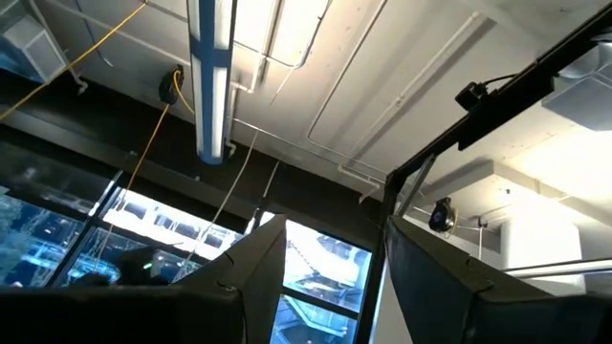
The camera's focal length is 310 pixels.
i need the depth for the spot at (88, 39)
297.3 cm or so.
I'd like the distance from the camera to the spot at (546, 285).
Around 288.8 cm.
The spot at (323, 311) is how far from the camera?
I'd estimate 355.2 cm.
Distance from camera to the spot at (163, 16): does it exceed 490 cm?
no
